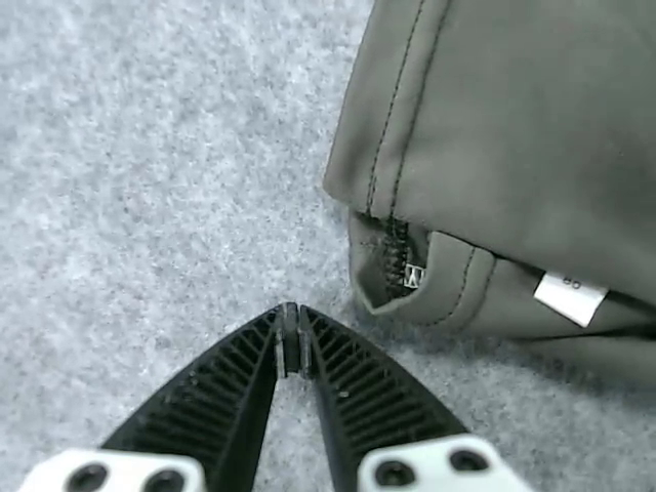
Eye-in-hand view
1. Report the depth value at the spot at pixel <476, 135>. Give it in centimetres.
Roughly 12 cm.
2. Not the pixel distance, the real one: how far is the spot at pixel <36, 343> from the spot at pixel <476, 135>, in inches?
Roughly 5 in.
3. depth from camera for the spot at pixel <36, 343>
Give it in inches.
Roughly 5 in.
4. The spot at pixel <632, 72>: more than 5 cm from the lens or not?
Yes.
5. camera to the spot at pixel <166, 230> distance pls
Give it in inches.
Roughly 5 in.
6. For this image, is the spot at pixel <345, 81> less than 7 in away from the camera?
Yes.
